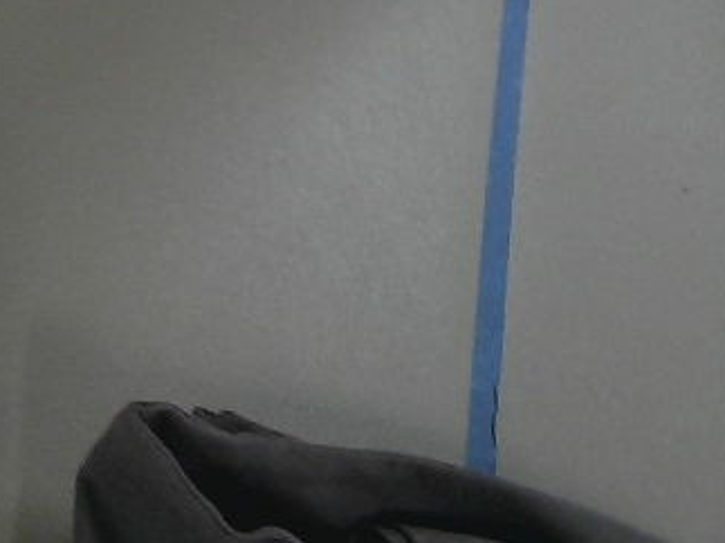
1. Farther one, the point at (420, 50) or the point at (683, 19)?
point at (683, 19)
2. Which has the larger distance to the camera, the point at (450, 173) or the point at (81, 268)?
point at (450, 173)
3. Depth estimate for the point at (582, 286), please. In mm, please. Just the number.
299
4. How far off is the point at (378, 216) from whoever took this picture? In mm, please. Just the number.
272
